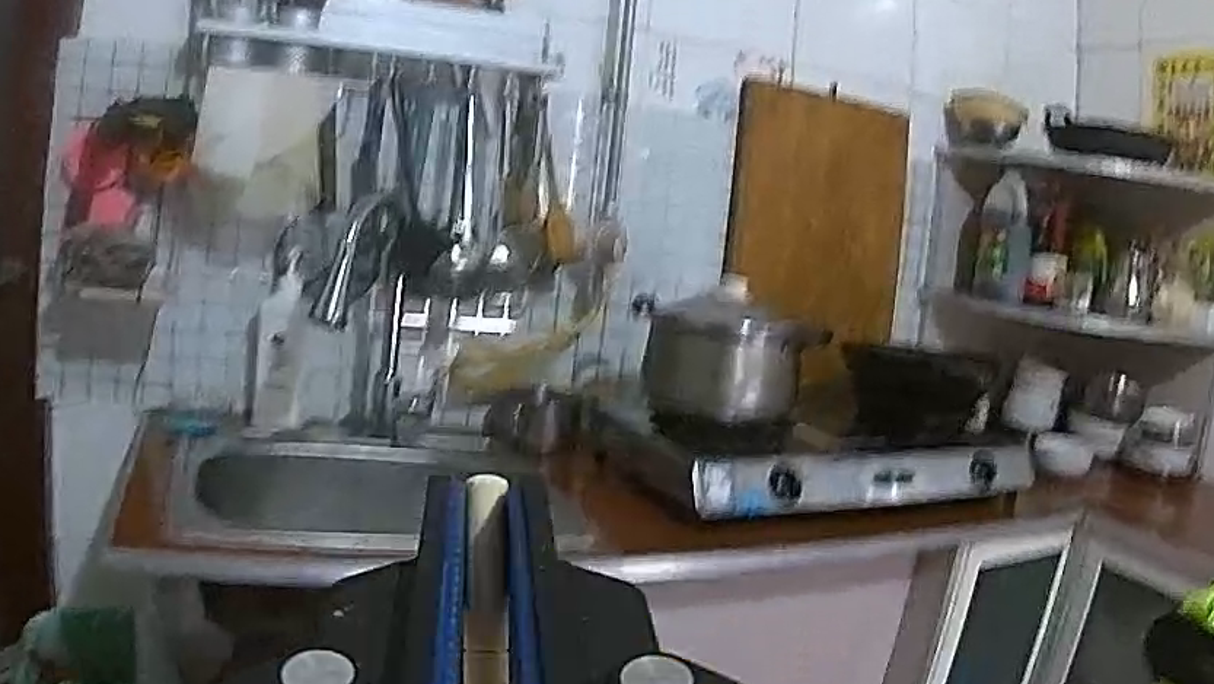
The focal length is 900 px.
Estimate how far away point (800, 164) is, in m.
1.67
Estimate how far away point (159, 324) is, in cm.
140.0
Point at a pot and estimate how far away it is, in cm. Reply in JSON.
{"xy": [722, 362], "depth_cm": 124.1}
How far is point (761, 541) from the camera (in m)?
1.10
